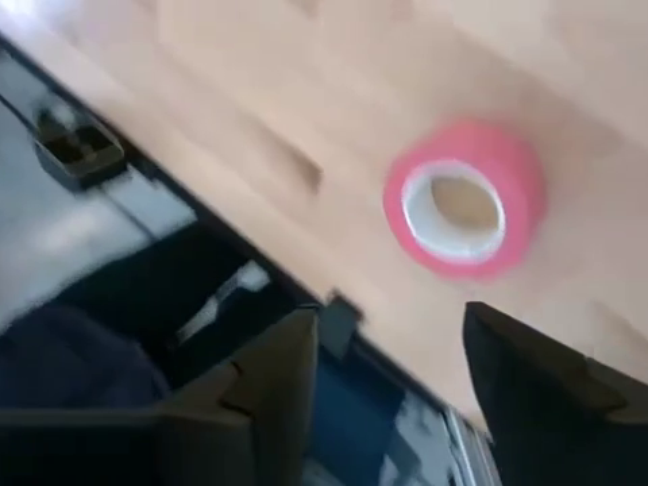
Could you estimate how far the red roll at (x=463, y=201) is from the fingertips of the gripper? [cm] A rough figure will do. Say it as you would aloud. Answer: eleven centimetres
